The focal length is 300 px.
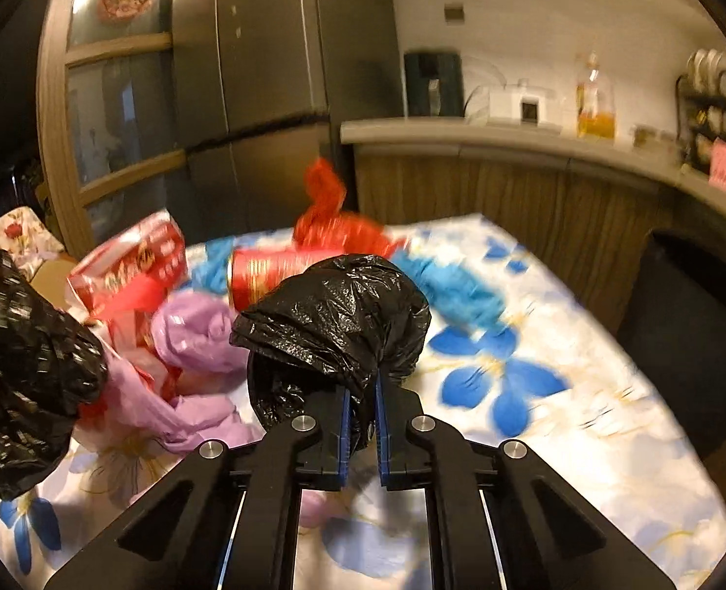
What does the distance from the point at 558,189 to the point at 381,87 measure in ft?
2.431

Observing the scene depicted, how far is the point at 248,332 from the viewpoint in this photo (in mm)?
106

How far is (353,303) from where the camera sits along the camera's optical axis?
0.111 meters

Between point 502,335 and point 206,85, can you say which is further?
point 206,85

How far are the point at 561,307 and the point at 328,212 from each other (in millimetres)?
245

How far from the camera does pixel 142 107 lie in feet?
2.587

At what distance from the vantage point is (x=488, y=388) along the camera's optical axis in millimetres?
163

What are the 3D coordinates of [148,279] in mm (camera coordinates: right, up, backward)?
(-201, 14, -226)

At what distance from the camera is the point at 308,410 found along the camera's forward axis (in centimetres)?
8.5

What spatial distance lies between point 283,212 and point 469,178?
563mm

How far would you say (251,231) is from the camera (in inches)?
39.51

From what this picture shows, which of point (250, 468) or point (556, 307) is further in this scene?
point (556, 307)

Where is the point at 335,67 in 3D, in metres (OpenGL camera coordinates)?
(-0.080, 0.661, -0.677)

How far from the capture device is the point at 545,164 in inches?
23.07

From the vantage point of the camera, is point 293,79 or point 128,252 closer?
point 128,252

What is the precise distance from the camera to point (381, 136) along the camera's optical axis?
735mm

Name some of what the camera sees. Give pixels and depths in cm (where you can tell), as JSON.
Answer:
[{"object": "lilac bag", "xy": [200, 334], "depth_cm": 15.7}, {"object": "wooden counter", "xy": [513, 134], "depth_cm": 57.7}, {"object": "dark bin", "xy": [698, 334]}, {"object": "red can", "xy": [273, 271], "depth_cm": 19.5}, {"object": "blue bag", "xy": [459, 290], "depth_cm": 21.7}]

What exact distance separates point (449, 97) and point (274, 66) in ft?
1.955
